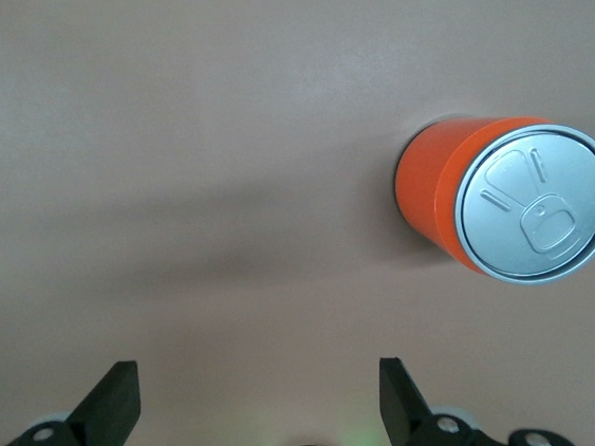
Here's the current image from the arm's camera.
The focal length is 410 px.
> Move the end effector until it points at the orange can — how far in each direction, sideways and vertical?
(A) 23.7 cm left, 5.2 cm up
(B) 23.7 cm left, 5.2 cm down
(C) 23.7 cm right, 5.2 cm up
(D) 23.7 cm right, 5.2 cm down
C
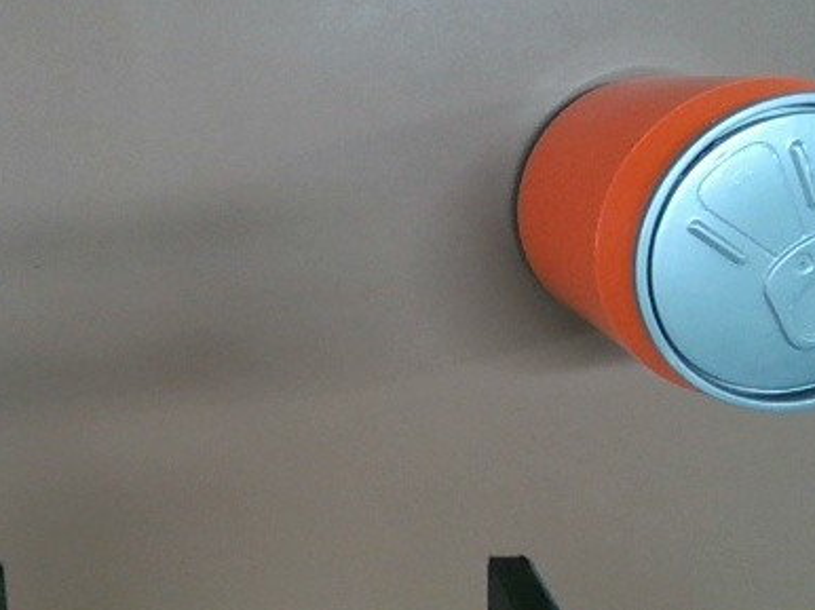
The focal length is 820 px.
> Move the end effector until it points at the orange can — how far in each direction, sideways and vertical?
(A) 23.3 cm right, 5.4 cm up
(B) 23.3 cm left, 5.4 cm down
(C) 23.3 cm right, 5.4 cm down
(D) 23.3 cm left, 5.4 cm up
A
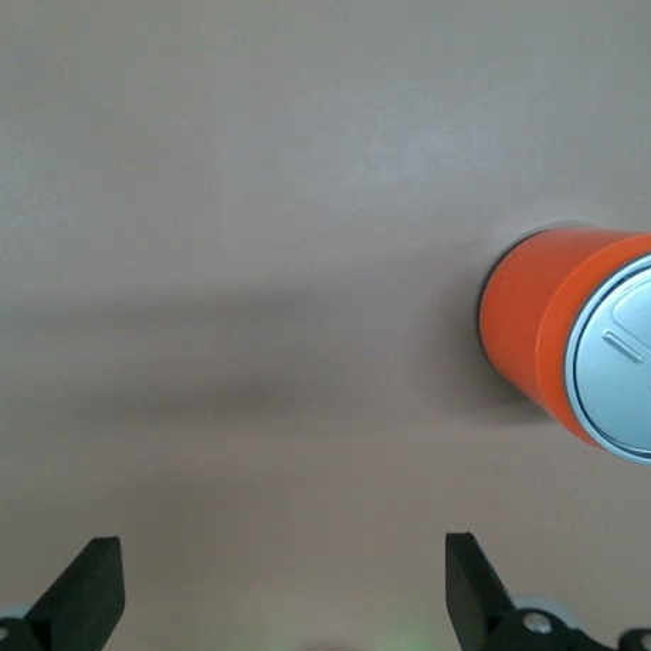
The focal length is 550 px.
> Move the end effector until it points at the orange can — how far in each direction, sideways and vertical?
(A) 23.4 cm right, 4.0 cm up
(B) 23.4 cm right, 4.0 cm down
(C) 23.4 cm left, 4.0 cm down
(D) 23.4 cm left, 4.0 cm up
A
